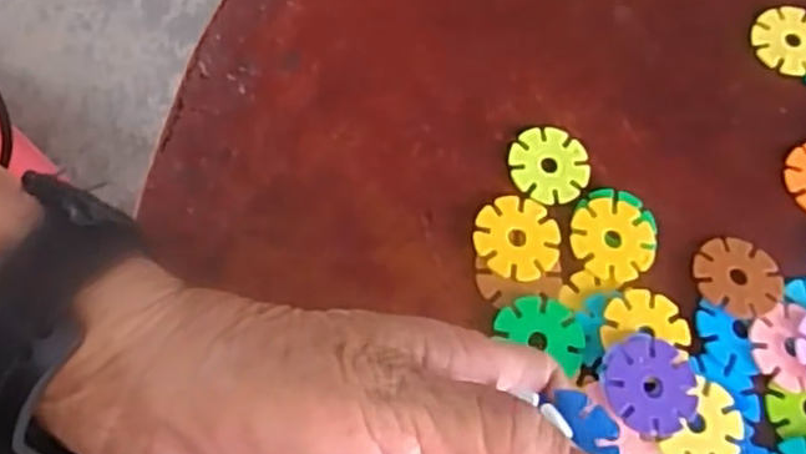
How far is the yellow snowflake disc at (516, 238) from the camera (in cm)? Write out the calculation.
Endpoints: (516, 195), (516, 283)
Actual size ≈ 3.3 cm
Size in pixels = 283 - 195 = 88 px
Focal length ≈ 790 px
Depth = focal length * actual size / size in pixels = 790 * 3.3 / 88 = 29.6 cm
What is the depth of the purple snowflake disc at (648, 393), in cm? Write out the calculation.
Endpoints: (648, 333), (648, 440)
Actual size ≈ 3.7 cm
Size in pixels = 440 - 333 = 107 px
Depth = focal length * actual size / size in pixels = 790 * 3.7 / 107 = 27.3 cm
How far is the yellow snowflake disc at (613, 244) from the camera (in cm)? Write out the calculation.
Endpoints: (612, 190), (612, 287)
Actual size ≈ 3.7 cm
Size in pixels = 287 - 190 = 97 px
Depth = focal length * actual size / size in pixels = 790 * 3.7 / 97 = 30.1 cm
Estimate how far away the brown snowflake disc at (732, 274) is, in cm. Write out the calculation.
Endpoints: (693, 279), (783, 279)
Actual size ≈ 3.4 cm
Size in pixels = 783 - 693 = 90 px
Depth = focal length * actual size / size in pixels = 790 * 3.4 / 90 = 29.8 cm
